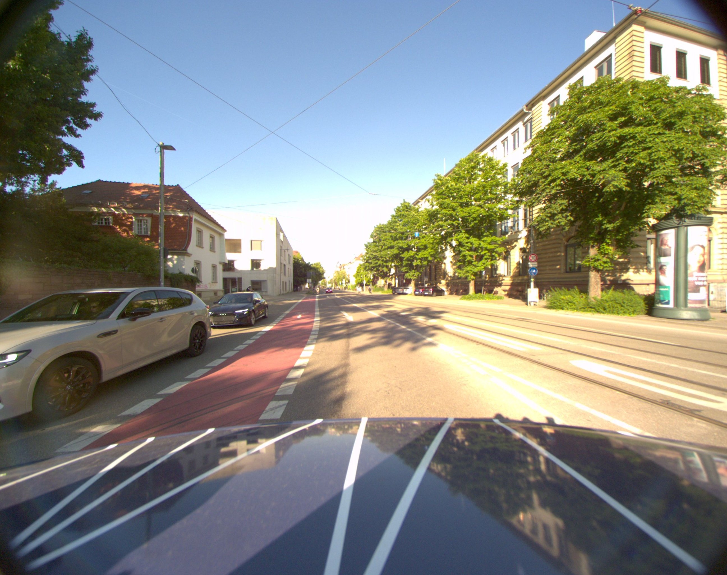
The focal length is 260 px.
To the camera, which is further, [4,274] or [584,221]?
[584,221]

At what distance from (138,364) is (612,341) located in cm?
1144

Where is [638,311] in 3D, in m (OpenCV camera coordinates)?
(13.44, 1.02, 12.54)

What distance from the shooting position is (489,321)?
11601 mm

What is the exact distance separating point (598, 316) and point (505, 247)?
17.2m

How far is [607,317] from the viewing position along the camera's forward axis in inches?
508

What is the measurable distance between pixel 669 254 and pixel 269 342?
17.1 meters

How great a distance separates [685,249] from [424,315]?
11338mm

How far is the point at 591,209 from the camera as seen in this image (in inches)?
536

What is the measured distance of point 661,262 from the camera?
11.5m

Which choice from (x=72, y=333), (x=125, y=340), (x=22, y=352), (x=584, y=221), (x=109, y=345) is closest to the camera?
(x=22, y=352)

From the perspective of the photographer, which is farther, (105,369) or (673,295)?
(673,295)

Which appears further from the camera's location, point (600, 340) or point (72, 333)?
point (600, 340)

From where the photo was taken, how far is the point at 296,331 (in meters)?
9.89

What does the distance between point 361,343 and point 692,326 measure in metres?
13.2

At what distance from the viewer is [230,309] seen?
1014 cm

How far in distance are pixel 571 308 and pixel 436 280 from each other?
1233 inches

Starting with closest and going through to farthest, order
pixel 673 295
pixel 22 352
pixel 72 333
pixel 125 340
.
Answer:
pixel 22 352
pixel 72 333
pixel 125 340
pixel 673 295

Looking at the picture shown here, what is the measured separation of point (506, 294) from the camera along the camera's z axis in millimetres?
28642

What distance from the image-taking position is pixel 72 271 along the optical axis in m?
10.4

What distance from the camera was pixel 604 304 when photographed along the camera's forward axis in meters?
13.4

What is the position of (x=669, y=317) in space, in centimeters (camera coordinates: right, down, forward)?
(1343, 119, 1126)

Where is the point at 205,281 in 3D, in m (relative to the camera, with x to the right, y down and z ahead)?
(-15.61, -0.88, 25.03)
